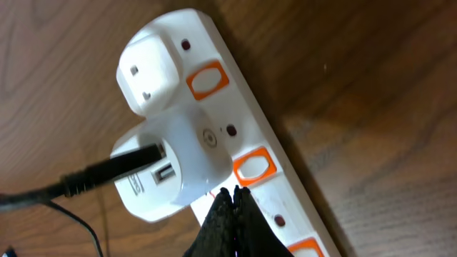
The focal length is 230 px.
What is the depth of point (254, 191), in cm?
12.6
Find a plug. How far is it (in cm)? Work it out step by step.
Position in the image: (148, 75)
Opposite edges: (134, 41), (166, 104)
Apparent size = √((166 − 134)² + (104 − 41)²) = 71 px
True size ≈ 4.4 cm
Depth = focal length × true size / apparent size = 230 × 4.4 / 71 = 14.3 cm
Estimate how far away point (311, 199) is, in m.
0.14
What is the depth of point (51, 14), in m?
0.23
